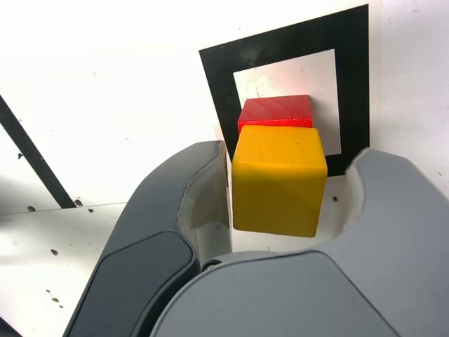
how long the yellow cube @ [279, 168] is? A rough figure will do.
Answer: around 5 centimeters
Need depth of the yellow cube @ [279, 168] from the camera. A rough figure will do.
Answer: around 11 centimeters
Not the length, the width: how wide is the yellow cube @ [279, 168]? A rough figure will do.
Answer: around 4 centimeters
